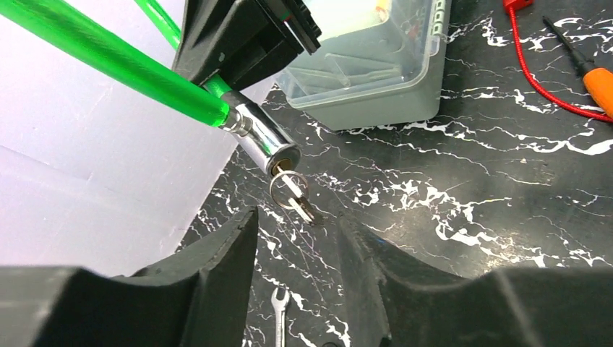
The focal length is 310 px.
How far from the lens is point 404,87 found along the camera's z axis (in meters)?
0.374

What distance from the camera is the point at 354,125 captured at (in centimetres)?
51.4

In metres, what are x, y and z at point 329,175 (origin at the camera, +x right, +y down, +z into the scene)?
(0.050, -0.002, 0.531)

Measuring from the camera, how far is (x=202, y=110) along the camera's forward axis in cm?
12.6

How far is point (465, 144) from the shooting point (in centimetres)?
41.4

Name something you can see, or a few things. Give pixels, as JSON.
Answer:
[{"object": "small silver key", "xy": [303, 210]}]

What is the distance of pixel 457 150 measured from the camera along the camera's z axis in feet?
1.368

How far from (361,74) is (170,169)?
454mm

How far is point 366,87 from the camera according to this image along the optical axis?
398 millimetres

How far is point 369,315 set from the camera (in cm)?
8.1

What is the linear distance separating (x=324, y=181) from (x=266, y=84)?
1.073 ft

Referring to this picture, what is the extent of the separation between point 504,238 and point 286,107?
0.474 m

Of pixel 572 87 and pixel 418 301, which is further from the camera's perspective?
pixel 572 87

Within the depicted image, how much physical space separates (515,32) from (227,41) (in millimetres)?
443

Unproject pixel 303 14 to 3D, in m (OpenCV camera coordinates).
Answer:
(0.002, -0.098, 0.187)

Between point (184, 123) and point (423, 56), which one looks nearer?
point (423, 56)

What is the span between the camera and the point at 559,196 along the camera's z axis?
0.331 meters

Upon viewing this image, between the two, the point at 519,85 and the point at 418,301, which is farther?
the point at 519,85
